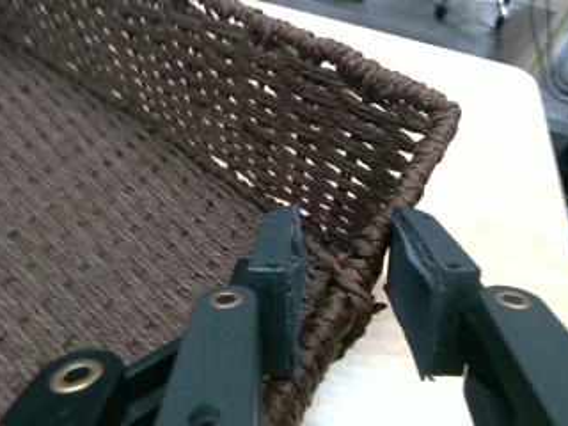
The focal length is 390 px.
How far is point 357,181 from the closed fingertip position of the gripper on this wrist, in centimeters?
7.6

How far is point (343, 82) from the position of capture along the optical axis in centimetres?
16.2

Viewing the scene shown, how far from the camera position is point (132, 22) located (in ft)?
0.698

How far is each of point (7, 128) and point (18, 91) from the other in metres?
0.035

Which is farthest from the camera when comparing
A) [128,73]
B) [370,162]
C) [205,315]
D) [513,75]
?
[513,75]

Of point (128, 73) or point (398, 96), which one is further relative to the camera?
point (128, 73)

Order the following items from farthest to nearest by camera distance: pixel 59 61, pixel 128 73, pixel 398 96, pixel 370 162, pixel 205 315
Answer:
1. pixel 59 61
2. pixel 128 73
3. pixel 370 162
4. pixel 398 96
5. pixel 205 315

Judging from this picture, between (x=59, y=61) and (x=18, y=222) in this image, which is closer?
(x=18, y=222)

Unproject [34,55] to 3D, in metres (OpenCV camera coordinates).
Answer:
(-0.181, -0.115, 0.294)

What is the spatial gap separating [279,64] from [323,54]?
23 millimetres

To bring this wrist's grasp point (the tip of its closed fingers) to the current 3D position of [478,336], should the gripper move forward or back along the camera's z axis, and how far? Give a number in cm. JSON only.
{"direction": "back", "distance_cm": 4.7}

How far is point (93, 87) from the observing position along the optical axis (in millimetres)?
277

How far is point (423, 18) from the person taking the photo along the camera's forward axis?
171.5 centimetres

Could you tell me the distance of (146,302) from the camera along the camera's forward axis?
7.76 inches

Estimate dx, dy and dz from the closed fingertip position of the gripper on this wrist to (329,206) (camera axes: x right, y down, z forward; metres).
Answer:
(0.007, -0.010, 0.091)

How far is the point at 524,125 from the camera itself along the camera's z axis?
1.111 feet

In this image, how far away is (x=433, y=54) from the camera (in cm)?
39.8

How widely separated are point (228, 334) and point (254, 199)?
0.584ft

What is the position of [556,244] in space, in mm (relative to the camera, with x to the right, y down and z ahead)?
(193, 22, 258)

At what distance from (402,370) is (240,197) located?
5.30 inches

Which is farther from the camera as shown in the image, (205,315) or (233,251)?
(233,251)

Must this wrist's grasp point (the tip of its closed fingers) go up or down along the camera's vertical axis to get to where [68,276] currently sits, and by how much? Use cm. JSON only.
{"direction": "down", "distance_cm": 2.6}

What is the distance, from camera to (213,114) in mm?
218

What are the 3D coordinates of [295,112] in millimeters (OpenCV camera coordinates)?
(6, -48, 184)

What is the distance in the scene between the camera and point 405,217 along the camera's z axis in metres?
0.093

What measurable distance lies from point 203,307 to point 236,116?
0.156 metres

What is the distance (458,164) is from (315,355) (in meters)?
0.260
